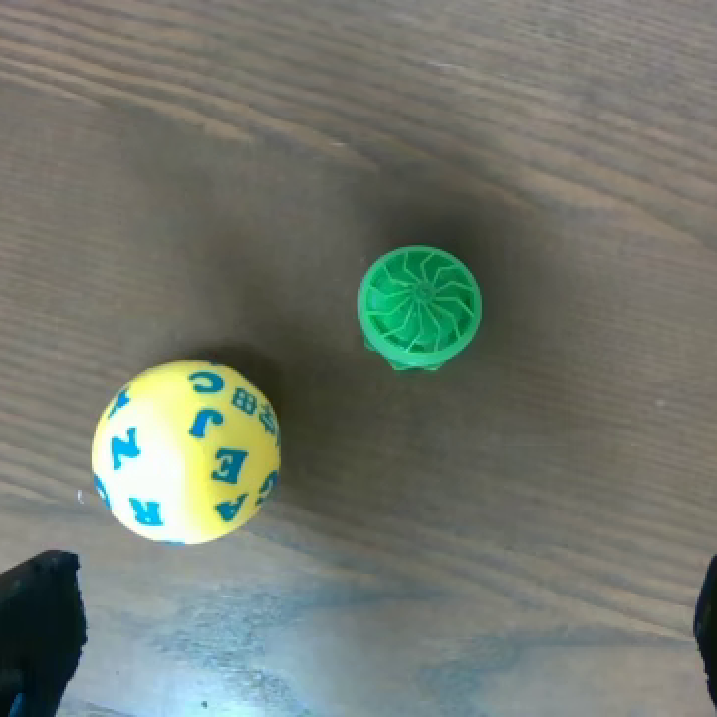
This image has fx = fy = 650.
**Question:** Which side edge, right or left, could the yellow ball reach only after the longer sideways trip?
**Answer:** right

**Question:** From the camera's view, which way should the green toy not be slid if it is meant to get closer to the yellow ball sideways: right or left?
**Answer:** right

